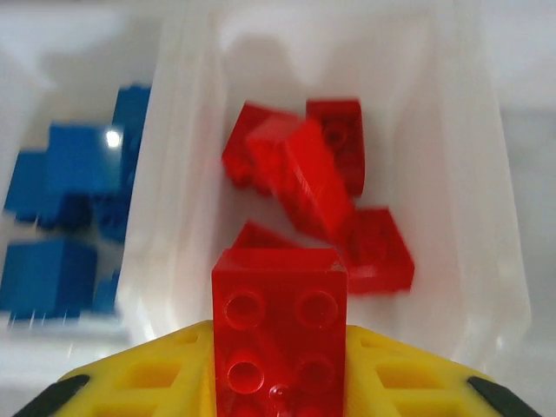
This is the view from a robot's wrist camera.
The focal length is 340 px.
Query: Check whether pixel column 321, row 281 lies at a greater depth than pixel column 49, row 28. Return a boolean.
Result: False
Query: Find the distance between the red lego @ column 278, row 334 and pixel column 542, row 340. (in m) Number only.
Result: 0.173
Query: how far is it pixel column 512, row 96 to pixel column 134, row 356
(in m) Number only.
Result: 0.237
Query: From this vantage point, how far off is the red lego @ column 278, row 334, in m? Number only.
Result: 0.078
